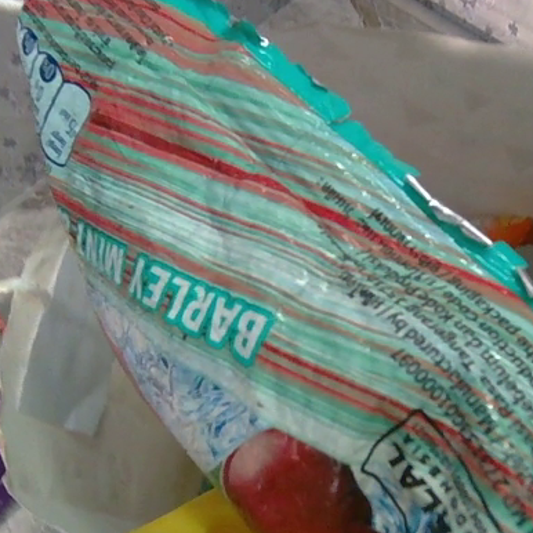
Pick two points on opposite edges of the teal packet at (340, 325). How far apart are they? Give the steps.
True size ≈ 4.5 cm
Edges: (190, 451), (464, 222)
Size in pixels = √((464 − 190)² + (451 − 222)²) = 357 px
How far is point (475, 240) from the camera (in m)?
0.071
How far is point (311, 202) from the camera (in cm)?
6.8
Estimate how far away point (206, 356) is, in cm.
6.5
